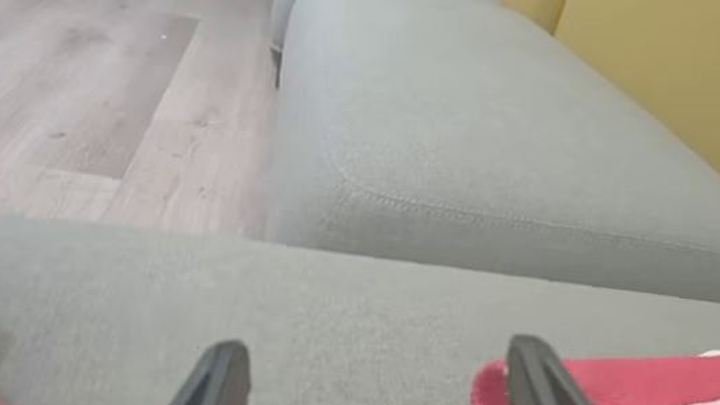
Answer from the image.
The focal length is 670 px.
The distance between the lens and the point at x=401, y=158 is 670 millimetres.
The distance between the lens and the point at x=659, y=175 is 771 millimetres.
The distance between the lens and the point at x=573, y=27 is 1556 millimetres.
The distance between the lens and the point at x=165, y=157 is 1366 millimetres.
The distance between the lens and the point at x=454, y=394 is 312 millimetres.
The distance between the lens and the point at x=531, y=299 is 429 millimetres.
